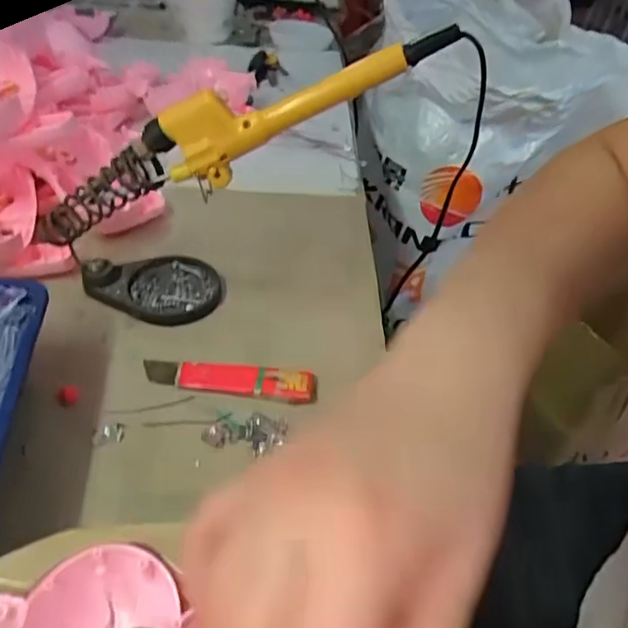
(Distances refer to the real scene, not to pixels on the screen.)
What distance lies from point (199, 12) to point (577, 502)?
0.762 metres

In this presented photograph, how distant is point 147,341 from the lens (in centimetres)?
37.3

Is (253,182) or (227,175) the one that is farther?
(253,182)

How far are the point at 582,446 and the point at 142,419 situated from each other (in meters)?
0.669

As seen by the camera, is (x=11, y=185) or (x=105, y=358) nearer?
(x=105, y=358)

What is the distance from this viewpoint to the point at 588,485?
375mm

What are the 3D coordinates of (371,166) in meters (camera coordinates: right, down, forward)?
(0.082, -0.211, 0.809)

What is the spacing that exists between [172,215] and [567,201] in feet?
1.040

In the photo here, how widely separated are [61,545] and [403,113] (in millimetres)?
621

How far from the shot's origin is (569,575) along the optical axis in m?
0.324

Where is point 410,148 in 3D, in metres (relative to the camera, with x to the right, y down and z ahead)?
(0.133, -0.227, 0.775)

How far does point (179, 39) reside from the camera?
2.787ft

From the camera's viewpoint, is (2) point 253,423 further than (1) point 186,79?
No

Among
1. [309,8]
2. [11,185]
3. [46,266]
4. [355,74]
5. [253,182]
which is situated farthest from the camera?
[309,8]

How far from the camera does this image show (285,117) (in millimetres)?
327

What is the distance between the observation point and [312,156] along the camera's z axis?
1.898 ft

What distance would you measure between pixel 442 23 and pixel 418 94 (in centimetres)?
43.6

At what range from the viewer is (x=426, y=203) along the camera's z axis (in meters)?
0.752

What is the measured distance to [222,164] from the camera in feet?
1.101

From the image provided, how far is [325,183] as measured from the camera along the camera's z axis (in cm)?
54.1

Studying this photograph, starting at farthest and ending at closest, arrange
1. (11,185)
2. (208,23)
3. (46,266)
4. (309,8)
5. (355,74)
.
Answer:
(309,8)
(208,23)
(11,185)
(46,266)
(355,74)

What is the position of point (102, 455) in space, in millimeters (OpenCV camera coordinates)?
(-116, 78, 310)

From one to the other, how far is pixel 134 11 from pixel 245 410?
0.829 metres
